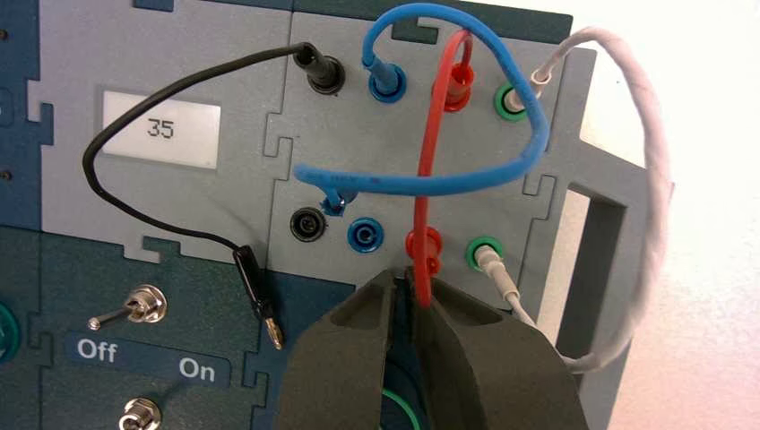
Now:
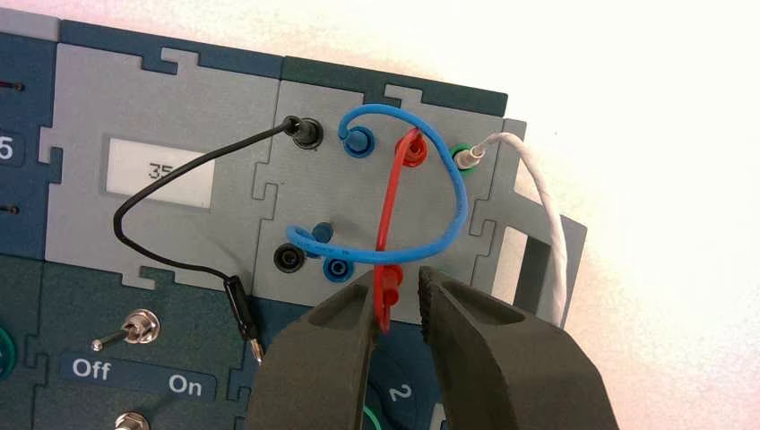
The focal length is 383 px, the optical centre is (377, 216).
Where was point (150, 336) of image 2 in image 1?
[156, 314]
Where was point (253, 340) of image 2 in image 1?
[268, 320]
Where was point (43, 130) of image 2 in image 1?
[30, 84]
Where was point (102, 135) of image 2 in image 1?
[95, 87]
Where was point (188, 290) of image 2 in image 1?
[196, 263]
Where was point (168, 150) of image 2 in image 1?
[168, 102]
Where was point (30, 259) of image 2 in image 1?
[27, 230]
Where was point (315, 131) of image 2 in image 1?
[335, 70]
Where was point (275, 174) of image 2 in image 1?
[289, 125]
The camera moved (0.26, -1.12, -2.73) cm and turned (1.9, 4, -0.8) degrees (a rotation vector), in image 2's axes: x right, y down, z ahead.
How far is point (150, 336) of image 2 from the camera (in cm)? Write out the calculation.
In image 1: (156, 314)
Lens distortion: small
With the camera's turn undone = (156, 314) rotated by (-1.9, -4, 0.8) degrees = (115, 329)
Parallax in x = 115 - 150 = -35 px
Pixels from centre = 115 - 377 = -262 px
Depth = (focal length · move right - pixels from centre · move ahead) / parallax = (383 · 0.26 - (-262) · (-2.73)) / (-35) = (99.58 - 715.26) / (-35) = -615.68 / (-35) = 17.6 cm
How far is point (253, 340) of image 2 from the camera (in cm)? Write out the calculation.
In image 1: (268, 320)
Lens distortion: small
With the camera's turn undone = (268, 320) rotated by (-1.9, -4, 0.8) degrees = (236, 335)
Parallax in x = 236 - 253 = -17 px
Pixels from centre = 236 - 377 = -141 px
Depth = (focal length · move right - pixels from centre · move ahead) / parallax = (383 · 0.26 - (-141) · (-2.73)) / (-17) = (99.58 - 384.93) / (-17) = -285.35 / (-17) = 16.8 cm
